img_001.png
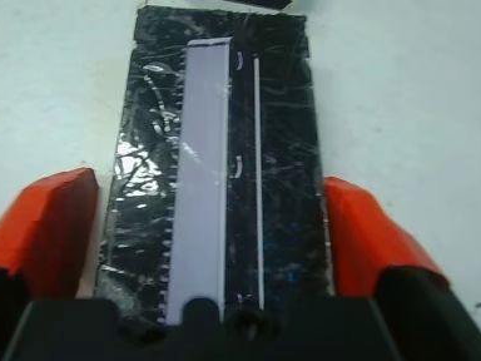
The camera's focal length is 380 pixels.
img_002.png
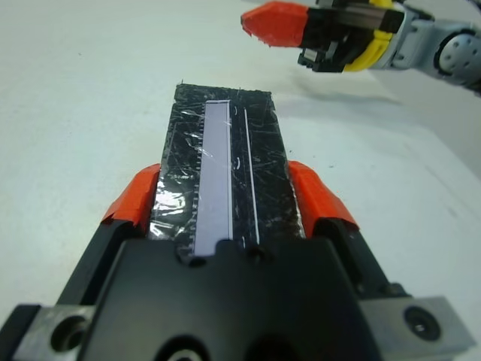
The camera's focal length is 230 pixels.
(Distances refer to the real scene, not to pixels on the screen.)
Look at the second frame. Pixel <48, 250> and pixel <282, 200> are 9.9 centimeters apart.
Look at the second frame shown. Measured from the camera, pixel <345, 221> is 8.1 centimeters away.
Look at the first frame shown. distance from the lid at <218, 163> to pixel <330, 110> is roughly 6.0 centimeters
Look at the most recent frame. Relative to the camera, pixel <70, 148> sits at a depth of 12.6 centimeters.
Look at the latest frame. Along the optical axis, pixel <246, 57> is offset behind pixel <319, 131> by 8.5 centimeters.
